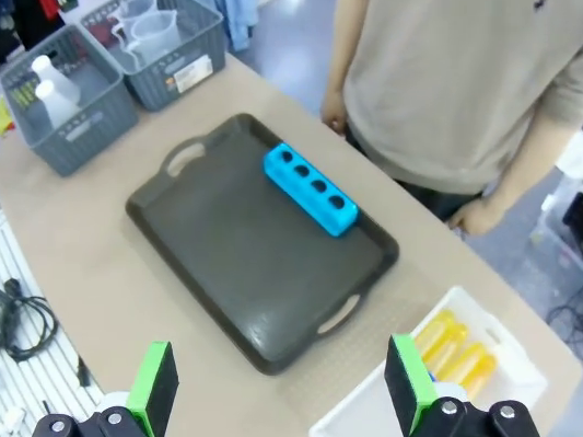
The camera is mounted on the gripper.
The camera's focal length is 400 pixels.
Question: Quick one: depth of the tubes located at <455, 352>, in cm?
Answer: Around 53 centimetres.

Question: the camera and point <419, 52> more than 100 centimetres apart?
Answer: No

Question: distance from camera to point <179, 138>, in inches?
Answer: 29 inches or so.

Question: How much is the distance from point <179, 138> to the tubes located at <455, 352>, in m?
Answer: Approximately 0.61 metres.

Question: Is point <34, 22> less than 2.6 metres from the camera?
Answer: Yes

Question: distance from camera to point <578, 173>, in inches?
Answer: Approximately 59 inches.

